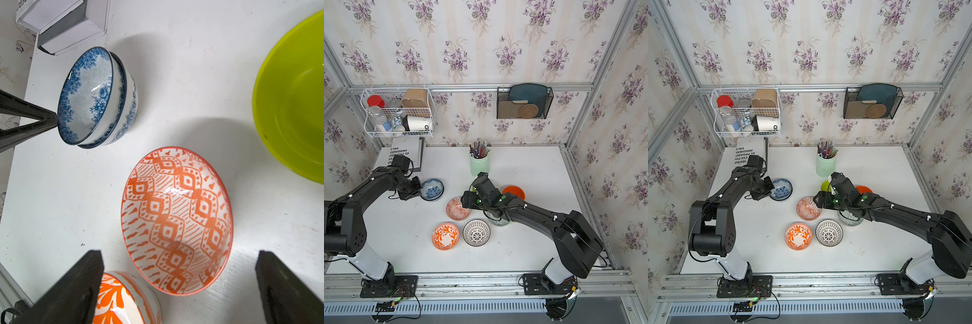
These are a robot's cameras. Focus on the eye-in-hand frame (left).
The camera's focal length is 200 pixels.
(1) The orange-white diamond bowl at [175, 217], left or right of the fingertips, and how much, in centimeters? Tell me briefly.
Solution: Something like 0.1 centimeters to the left.
